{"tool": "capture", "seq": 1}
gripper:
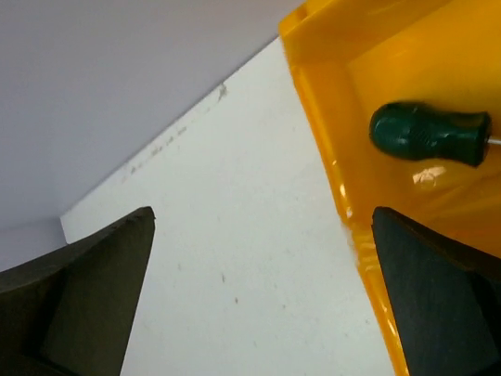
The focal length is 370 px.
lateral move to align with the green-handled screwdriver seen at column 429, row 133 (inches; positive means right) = 3
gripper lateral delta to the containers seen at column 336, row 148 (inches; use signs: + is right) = 2
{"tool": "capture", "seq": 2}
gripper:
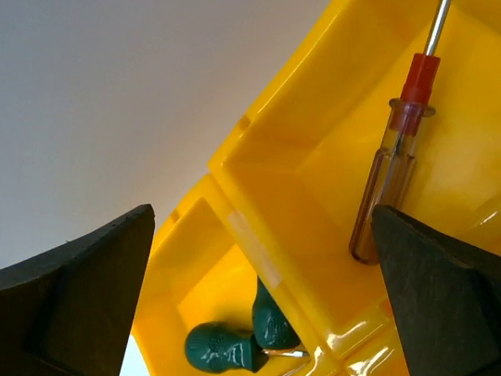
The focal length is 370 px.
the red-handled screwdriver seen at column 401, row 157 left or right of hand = right
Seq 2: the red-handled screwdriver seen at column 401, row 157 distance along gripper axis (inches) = 2
